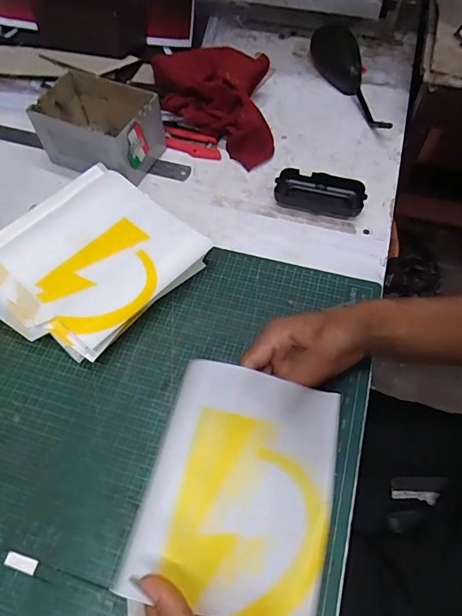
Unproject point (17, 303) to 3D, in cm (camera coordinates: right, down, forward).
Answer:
(-23.0, -0.5, 44.3)

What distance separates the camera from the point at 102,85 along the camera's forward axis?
1.862 feet

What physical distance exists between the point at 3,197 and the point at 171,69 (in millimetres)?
312

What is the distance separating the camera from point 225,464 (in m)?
0.320

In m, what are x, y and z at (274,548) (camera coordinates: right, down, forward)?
(0.032, 0.174, 0.298)

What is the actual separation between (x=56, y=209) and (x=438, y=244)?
1232 mm

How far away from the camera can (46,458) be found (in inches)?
15.33

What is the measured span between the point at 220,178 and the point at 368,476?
42.9 centimetres

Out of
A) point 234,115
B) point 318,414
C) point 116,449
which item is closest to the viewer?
point 318,414

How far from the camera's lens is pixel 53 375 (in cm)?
43.2

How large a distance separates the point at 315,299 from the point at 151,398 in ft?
0.696

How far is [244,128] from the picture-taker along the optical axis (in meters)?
0.583

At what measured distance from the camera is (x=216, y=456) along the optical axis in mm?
321

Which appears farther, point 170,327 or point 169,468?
point 170,327

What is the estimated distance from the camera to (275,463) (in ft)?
1.064

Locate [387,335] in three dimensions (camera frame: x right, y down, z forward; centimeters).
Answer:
(14.5, 2.5, 38.2)

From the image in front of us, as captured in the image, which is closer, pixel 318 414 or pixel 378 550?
pixel 318 414

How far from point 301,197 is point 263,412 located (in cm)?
31.6

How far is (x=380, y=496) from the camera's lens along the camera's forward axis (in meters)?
0.466

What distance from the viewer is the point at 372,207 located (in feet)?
1.802

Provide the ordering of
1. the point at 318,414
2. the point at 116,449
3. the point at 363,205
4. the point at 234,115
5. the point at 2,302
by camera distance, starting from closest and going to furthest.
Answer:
the point at 318,414
the point at 116,449
the point at 2,302
the point at 363,205
the point at 234,115

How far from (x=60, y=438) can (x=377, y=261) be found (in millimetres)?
400

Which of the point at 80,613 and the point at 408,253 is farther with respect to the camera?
the point at 408,253
